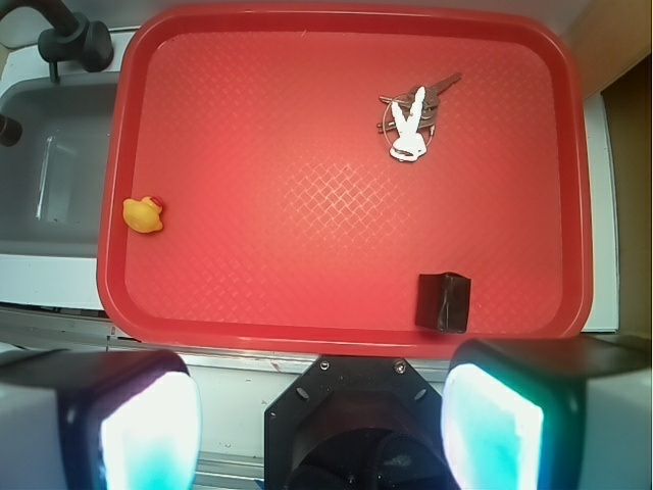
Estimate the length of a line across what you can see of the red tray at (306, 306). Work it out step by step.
Real span ~ 41.9 cm
Opposite edges: (107, 170), (588, 188)
Apparent span = sqrt((588 - 107)**2 + (188 - 170)**2) = 481 px
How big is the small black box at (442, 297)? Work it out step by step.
Real span ~ 4.1 cm
Opposite edges: (440, 331), (445, 272)
Apparent span = sqrt((445 - 440)**2 + (331 - 272)**2) = 59 px
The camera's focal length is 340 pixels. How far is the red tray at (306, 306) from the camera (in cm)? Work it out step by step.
Depth = focal length * real span / apparent span = 340 * 41.9 / 481 = 29.6 cm
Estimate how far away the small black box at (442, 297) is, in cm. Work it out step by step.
Depth = focal length * real span / apparent span = 340 * 4.1 / 59 = 23.6 cm
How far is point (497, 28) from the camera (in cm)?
29.0
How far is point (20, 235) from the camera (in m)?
0.317
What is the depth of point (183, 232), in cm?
29.5
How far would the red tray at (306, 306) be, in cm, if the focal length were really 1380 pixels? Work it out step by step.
Depth = focal length * real span / apparent span = 1380 * 41.9 / 481 = 120.2 cm
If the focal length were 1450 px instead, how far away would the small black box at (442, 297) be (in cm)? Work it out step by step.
Depth = focal length * real span / apparent span = 1450 * 4.1 / 59 = 100.8 cm
